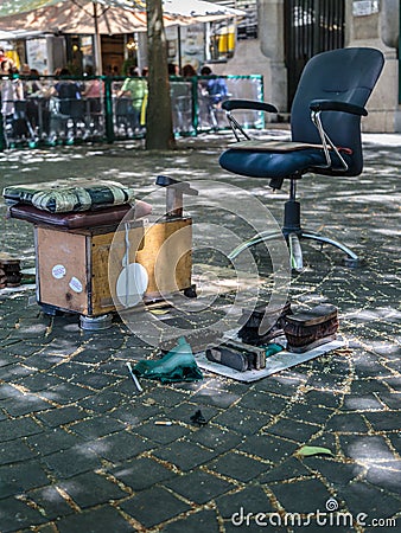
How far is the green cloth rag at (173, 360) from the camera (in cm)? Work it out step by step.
Opposite edges: (132, 369), (200, 369)
Actual size: about 27.6 cm
Size in the image = 200 - 132 = 68 px
Focal length: about 780 px
Depth = focal length * actual size / size in the image = 780 * 27.6 / 68 = 316.6 cm
